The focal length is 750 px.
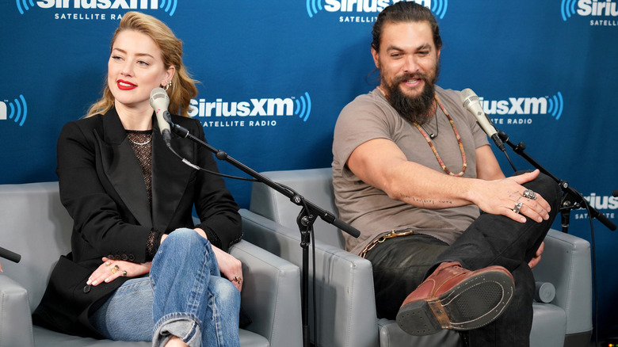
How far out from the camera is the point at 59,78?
9.66 ft

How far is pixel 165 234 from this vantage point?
8.04 ft

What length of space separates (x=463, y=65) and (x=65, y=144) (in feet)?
6.39

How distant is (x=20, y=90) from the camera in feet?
9.50

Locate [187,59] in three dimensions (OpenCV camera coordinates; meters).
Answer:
(-0.51, -0.48, 3.14)

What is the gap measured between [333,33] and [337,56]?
0.11m

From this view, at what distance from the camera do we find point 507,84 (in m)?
3.69

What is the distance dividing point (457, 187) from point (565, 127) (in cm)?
156

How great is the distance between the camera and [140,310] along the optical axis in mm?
2232

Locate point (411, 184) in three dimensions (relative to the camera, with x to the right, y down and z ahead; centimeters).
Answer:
(35, 4, 255)

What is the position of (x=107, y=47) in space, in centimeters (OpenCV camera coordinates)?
(-80, -50, 299)

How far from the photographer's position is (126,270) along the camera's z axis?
7.72 feet

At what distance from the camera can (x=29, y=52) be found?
2.88m

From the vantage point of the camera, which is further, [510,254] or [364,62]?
[364,62]

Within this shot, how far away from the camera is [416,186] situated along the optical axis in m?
2.55

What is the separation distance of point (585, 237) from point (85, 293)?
2.68 m

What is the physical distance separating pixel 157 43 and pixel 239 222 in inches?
27.9

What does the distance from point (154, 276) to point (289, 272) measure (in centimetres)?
41

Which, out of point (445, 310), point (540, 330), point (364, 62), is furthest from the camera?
point (364, 62)

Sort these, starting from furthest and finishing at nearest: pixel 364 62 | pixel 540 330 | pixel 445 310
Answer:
pixel 364 62 → pixel 540 330 → pixel 445 310

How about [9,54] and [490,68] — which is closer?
[9,54]

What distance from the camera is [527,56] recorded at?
370 cm

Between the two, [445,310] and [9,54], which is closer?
[445,310]
